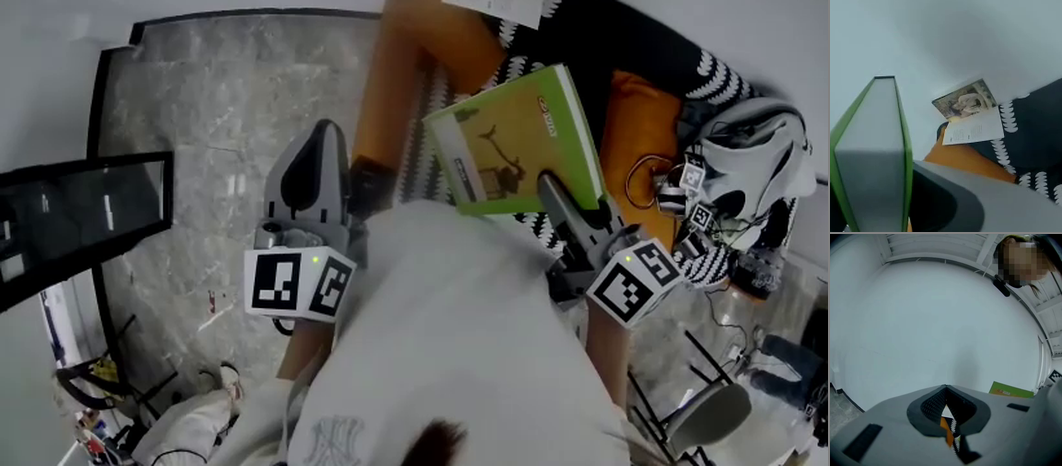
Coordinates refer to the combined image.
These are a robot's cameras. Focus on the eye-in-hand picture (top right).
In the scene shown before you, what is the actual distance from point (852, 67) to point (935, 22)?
0.452 m

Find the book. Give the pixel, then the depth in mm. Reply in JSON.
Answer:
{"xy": [873, 159], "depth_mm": 64}

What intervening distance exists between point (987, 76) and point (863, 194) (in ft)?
1.653

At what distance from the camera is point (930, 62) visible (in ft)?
1.621

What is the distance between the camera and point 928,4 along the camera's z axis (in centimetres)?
36.0

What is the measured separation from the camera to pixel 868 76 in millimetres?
570

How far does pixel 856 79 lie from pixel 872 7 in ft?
1.238

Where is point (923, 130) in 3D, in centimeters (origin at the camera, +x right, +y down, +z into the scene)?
(-11.3, 7.5, 73.8)

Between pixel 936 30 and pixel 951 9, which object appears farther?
pixel 936 30

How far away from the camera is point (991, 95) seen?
52.3cm

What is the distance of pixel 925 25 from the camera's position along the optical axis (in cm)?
40.5

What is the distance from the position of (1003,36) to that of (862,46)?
526 millimetres

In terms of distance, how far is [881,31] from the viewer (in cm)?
42.3

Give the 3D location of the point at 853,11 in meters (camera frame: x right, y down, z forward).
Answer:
(-0.317, -0.412, 0.364)

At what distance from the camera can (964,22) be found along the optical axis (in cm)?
39.3

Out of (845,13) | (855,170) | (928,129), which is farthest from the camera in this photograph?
(928,129)

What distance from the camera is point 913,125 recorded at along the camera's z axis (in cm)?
73.2

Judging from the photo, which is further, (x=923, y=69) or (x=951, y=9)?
(x=923, y=69)
